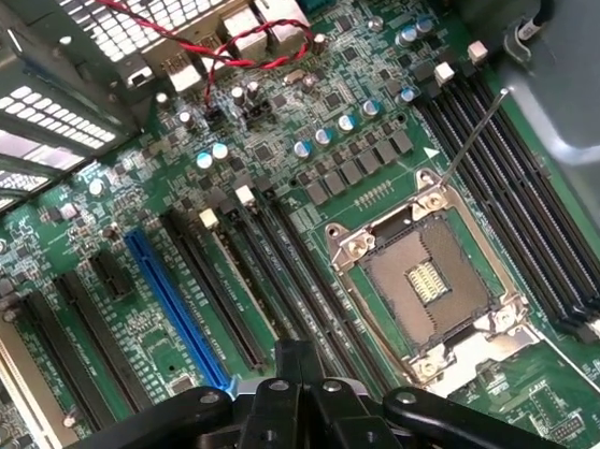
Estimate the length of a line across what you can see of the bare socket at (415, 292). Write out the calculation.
Actual size ≈ 7.8 cm
Opposite edges: (365, 322), (493, 247)
Apparent size = sqrt((493 - 365)^2 + (322 - 247)^2) = 148 px
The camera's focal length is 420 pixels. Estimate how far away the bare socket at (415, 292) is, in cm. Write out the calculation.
Depth = focal length * actual size / apparent size = 420 * 7.8 / 148 = 22.1 cm
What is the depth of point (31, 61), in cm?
11.9
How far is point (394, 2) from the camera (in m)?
0.227
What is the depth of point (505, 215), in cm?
22.0
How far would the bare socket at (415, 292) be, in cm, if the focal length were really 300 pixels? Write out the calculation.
Depth = focal length * actual size / apparent size = 300 * 7.8 / 148 = 15.8 cm
